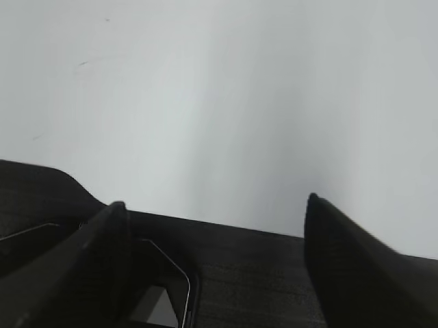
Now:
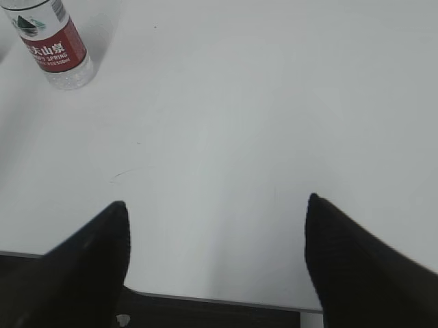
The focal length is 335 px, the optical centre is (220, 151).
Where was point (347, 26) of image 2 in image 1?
out of view
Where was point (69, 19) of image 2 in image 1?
out of view
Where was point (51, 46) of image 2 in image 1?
out of view
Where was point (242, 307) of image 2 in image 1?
[229, 226]
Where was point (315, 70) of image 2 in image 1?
out of view
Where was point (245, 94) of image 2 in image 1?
out of view
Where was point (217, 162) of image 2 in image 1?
[213, 54]
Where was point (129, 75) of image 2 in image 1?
out of view
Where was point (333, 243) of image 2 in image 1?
on the gripper
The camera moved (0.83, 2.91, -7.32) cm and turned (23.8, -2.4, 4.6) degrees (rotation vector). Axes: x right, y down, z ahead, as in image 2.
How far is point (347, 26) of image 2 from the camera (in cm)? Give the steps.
In image 1: out of view, so can't triangulate
Depth by eye ~ 50.4 cm
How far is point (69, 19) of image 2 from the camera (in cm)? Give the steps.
In image 1: out of view, so can't triangulate
Depth by eye ~ 41.5 cm
